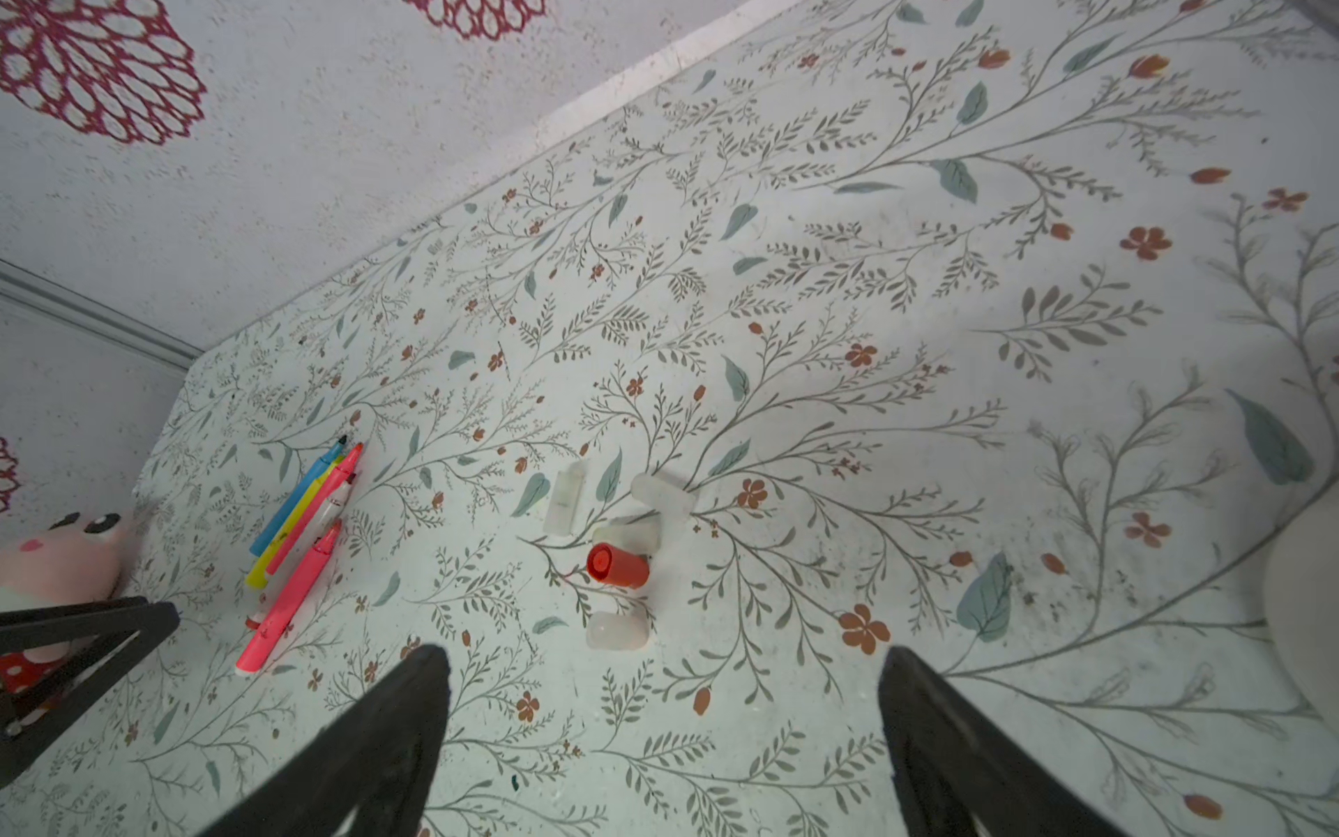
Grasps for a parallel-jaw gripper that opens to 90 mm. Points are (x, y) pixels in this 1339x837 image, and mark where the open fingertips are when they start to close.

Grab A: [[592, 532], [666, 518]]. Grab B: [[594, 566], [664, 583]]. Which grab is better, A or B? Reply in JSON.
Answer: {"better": "B", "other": "slips"}

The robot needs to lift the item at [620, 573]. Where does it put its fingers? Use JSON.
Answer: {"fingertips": [[578, 575], [679, 594]]}

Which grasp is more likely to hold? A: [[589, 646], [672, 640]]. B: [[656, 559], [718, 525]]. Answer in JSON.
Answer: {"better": "A", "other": "misses"}

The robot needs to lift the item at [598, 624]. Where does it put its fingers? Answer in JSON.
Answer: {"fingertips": [[579, 644], [683, 640]]}

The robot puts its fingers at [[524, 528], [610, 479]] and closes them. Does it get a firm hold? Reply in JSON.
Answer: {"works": false, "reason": "slips"}

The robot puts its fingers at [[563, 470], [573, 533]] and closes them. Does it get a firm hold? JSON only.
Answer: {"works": false, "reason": "slips"}

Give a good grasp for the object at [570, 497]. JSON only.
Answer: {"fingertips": [[549, 561], [581, 451]]}

